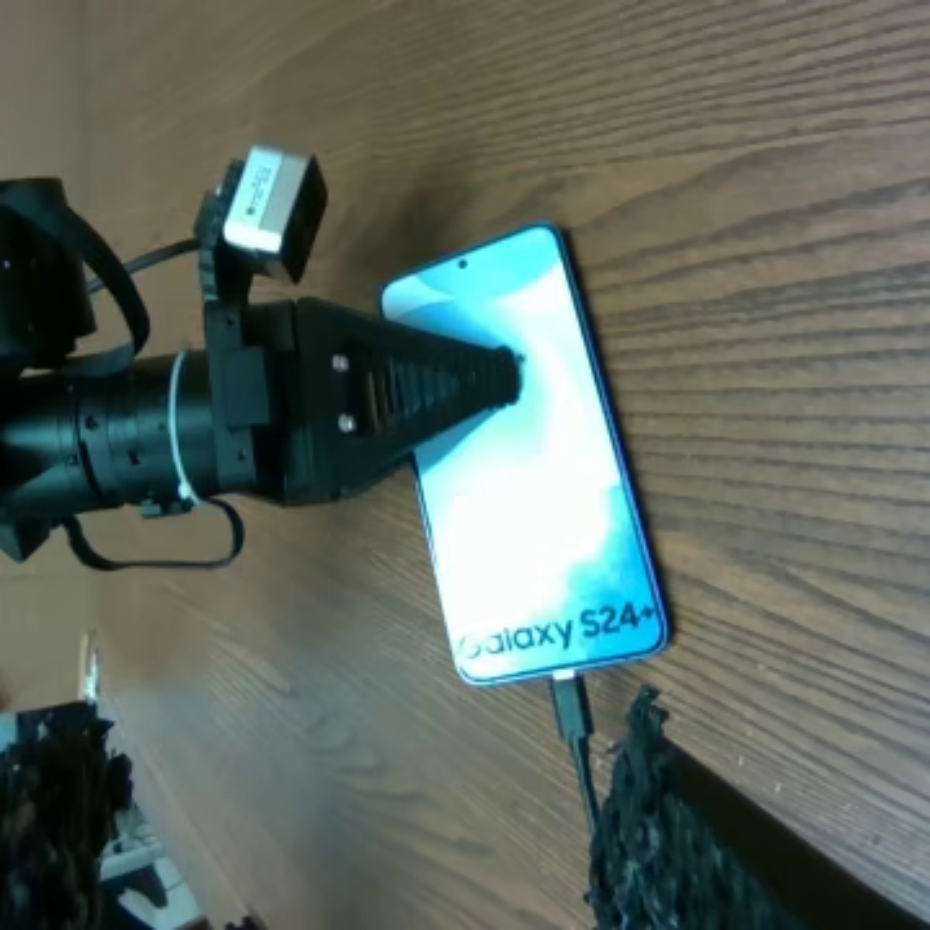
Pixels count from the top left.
Operator check: the phone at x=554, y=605 left or right of TCP?
[1] left
[2] right
=> 2
What distance along the pointing axis separates the jaws from the phone?
[1] 4.6 centimeters
[2] 35.7 centimeters
[3] 9.1 centimeters
[4] 18.0 centimeters
=> 4
